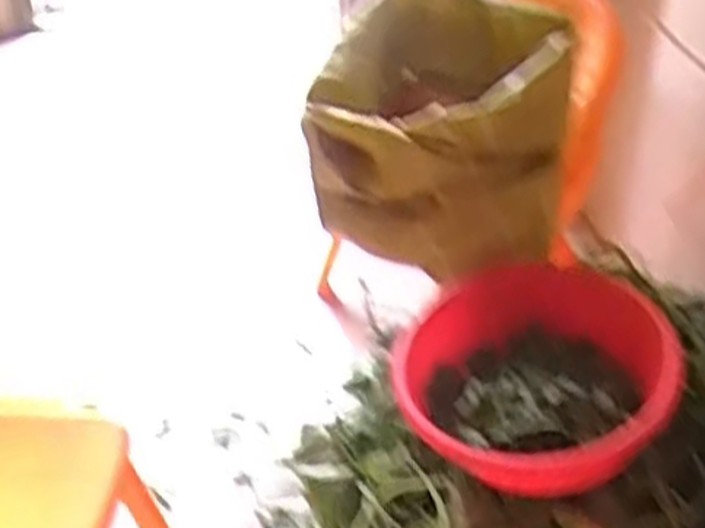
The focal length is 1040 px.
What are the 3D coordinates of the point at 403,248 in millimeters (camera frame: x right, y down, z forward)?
(68, -20, 1379)

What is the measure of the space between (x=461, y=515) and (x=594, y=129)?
2.142ft

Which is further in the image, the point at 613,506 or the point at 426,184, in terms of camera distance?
the point at 426,184

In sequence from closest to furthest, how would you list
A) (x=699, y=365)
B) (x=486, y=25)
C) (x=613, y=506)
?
(x=613, y=506) → (x=699, y=365) → (x=486, y=25)

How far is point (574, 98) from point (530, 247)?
27.7cm

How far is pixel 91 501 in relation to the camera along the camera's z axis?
3.419 ft

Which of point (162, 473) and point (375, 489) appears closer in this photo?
point (375, 489)

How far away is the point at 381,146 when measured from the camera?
1.339 metres

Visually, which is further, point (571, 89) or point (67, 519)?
point (571, 89)

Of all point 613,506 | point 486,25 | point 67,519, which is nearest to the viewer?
point 67,519

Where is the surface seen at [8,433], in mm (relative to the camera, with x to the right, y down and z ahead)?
(-351, 173, 1055)

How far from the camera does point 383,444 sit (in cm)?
124.1

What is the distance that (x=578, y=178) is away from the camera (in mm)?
1530

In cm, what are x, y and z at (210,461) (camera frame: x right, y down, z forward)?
(-18.7, 26.1, 137.3)

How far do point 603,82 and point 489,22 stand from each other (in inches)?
7.71

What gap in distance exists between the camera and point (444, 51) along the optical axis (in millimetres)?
1494

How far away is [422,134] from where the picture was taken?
130.6cm

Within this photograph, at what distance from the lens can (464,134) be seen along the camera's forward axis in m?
1.307

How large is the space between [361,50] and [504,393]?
0.591 metres

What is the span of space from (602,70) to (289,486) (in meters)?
0.734

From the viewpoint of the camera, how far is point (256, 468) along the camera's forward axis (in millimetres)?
1344

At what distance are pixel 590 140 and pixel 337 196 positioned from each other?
401 millimetres

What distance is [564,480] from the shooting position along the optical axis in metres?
1.067
